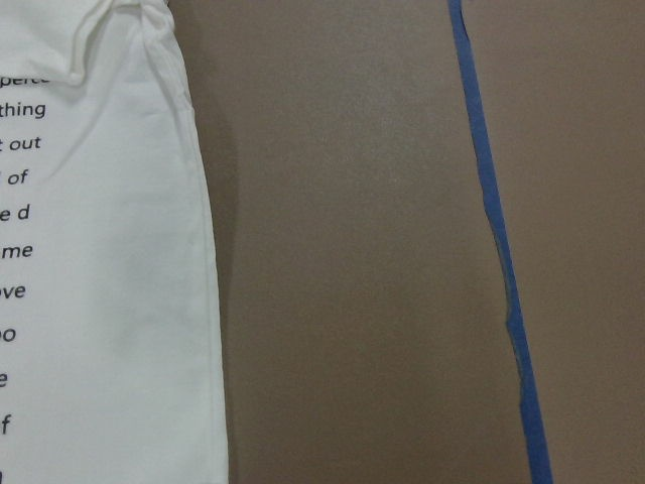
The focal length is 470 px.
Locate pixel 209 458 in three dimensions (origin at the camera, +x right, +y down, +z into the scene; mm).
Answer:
(-54, 103, 220)

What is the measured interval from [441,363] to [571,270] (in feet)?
0.295

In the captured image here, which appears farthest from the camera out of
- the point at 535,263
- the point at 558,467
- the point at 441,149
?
the point at 441,149

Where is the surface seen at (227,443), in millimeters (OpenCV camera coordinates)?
(-46, 97, 224)

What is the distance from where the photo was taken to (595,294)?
9.87 inches

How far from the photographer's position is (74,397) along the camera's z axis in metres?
0.231

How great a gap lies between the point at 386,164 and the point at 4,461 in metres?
0.248

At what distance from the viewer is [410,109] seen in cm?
28.8

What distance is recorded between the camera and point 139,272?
252 mm

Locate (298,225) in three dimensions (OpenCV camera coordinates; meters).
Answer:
(-0.014, -0.009, 0.263)

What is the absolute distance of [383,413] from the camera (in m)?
0.231

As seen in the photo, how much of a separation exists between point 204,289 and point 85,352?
6.7 cm

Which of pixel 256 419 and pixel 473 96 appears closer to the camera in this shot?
pixel 256 419

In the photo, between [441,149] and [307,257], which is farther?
[441,149]

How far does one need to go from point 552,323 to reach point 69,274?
259mm

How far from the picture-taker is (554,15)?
312mm

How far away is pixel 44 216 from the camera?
0.852 ft

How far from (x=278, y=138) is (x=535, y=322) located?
177mm

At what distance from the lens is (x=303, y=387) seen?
0.235 metres

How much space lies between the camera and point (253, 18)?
0.310 meters

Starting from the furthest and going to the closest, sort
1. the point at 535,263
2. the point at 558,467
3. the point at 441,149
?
the point at 441,149 → the point at 535,263 → the point at 558,467

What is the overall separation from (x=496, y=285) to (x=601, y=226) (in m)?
0.073

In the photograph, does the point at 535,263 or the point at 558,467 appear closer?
the point at 558,467
